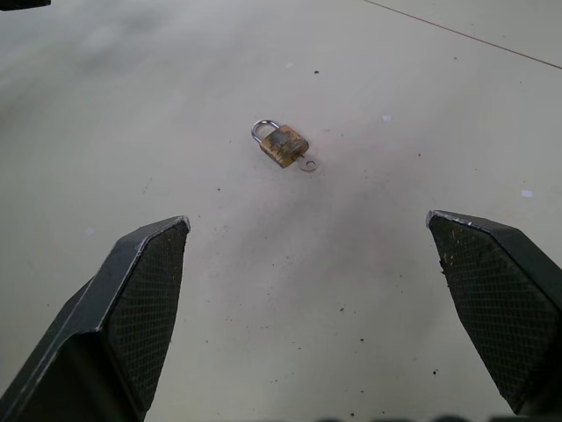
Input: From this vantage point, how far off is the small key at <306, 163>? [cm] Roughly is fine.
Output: About 20 cm.
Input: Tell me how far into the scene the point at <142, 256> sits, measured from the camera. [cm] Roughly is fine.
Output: 7 cm.
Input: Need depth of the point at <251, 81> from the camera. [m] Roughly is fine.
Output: Somewhere near 0.25 m.
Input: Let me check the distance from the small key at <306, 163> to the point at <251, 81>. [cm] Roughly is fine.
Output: Around 9 cm.
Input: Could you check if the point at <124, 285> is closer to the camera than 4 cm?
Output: no
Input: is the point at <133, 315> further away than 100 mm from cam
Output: no
